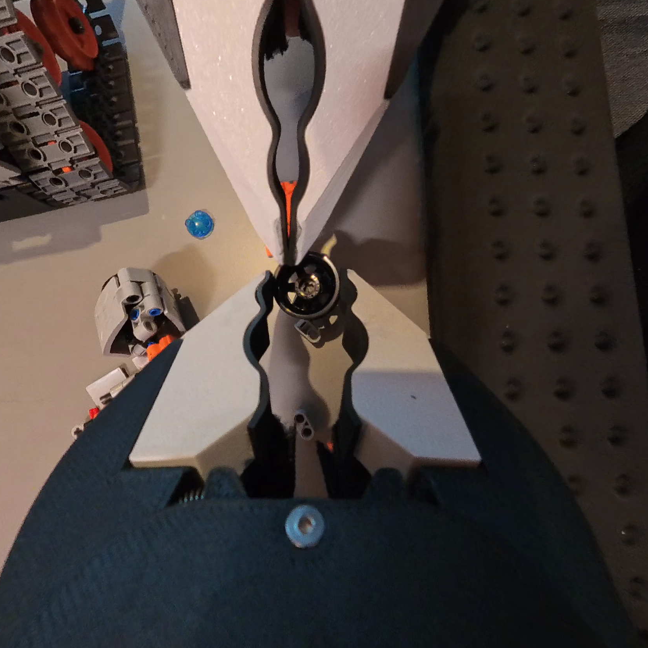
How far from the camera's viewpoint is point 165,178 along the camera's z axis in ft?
0.613

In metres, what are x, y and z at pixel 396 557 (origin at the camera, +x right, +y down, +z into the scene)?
(0.010, 0.033, 0.048)

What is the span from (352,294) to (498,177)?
0.109 meters

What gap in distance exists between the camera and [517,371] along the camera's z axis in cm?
15.7

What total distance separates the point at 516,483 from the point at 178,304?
0.585 ft

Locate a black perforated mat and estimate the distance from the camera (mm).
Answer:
(541, 256), 158 mm

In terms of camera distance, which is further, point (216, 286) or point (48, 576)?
point (216, 286)

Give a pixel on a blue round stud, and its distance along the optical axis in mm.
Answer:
(199,223), 178 mm

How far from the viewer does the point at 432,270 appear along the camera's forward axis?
6.69 inches

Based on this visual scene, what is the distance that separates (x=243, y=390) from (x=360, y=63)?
0.093 metres

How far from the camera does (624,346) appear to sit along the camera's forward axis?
0.157 m

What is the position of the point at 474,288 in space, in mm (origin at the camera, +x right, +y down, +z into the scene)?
(73, -19, 159)

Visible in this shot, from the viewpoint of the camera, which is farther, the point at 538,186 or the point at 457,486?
the point at 538,186

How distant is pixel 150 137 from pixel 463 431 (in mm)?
232

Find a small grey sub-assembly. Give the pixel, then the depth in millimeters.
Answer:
(136, 309), 143 millimeters

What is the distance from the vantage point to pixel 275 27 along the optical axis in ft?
0.340

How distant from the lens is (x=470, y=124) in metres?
0.162

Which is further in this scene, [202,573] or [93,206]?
[93,206]

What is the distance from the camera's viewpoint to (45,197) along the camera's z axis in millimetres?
165

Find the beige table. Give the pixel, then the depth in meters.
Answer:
(14,378), 0.184 meters

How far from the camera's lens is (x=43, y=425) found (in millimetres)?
183

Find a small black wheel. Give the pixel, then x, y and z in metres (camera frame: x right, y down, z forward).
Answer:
[307,289], at (-0.009, -0.017, 0.146)
